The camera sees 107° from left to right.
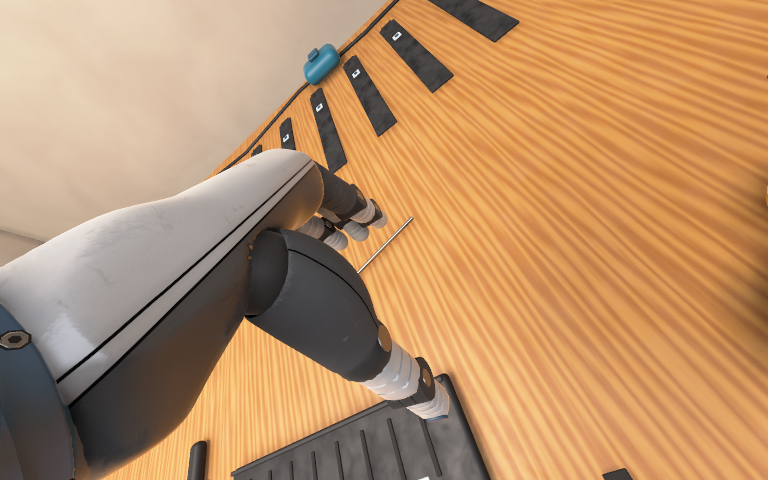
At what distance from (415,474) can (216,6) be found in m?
1.65

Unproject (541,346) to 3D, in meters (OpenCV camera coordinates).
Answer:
(0.214, 0.145, 0.387)

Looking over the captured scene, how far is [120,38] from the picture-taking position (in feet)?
3.76

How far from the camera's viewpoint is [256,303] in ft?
0.32

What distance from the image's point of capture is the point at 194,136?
1503 mm

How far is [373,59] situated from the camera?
38.60 inches

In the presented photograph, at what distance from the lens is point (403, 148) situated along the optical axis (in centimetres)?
70.7

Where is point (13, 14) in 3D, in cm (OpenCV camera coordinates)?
(-133.2, -81.1, 102.4)

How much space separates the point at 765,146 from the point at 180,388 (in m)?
0.60

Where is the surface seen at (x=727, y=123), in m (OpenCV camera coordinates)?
(0.451, -0.153, 0.374)

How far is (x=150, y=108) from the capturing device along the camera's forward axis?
4.444 feet

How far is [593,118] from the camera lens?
47.4cm

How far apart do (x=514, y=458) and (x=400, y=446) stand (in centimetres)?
15.5

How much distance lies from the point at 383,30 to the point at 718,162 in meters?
1.01

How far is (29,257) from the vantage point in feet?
0.21

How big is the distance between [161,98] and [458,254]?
1.60 metres

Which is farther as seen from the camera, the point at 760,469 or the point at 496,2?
the point at 496,2

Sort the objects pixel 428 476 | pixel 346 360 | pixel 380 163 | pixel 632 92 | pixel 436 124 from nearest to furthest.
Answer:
pixel 346 360 → pixel 428 476 → pixel 632 92 → pixel 436 124 → pixel 380 163

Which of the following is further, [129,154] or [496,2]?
[129,154]

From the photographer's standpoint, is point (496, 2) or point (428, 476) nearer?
point (428, 476)

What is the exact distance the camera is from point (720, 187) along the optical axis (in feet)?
1.16

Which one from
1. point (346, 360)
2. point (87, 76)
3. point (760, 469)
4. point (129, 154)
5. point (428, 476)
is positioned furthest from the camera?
point (129, 154)
